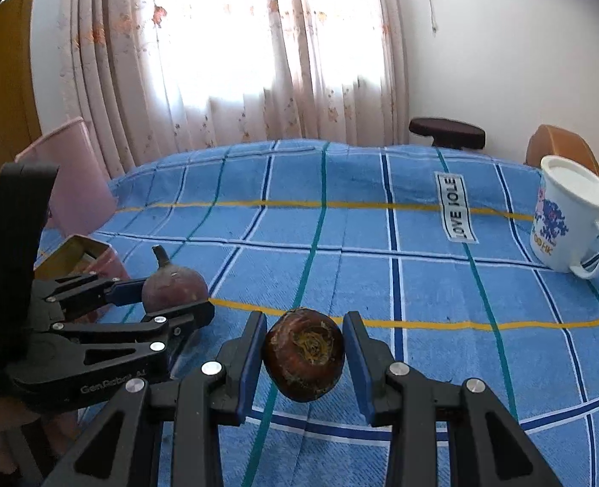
### What depth would a depth sensor at the camera report for the spot at (x=149, y=186)? Reply in plain English.
Its depth is about 412 millimetres.

### Depth of the smaller brown fruit at (x=303, y=354) from the viewer? Reply in plain English.
That's 100 millimetres.

### I'm trying to tell which is farther from the camera, the spot at (x=382, y=185) or the spot at (x=275, y=285). Reply in plain English.
That's the spot at (x=382, y=185).

### what depth is the spot at (x=418, y=156) at
Reply in plain English.
Approximately 287 millimetres.

### How far off is the spot at (x=175, y=218) from whoever took this picture? Reply in plain English.
346 millimetres.

### For the spot at (x=507, y=298) and the spot at (x=453, y=112), which is farther from the camera? Reply in plain English.
The spot at (x=453, y=112) sits farther back.

### How long would a straight line from the smaller brown fruit at (x=303, y=354) to the spot at (x=149, y=186) be? Reply in plain English.
Roughly 442 millimetres in a straight line.

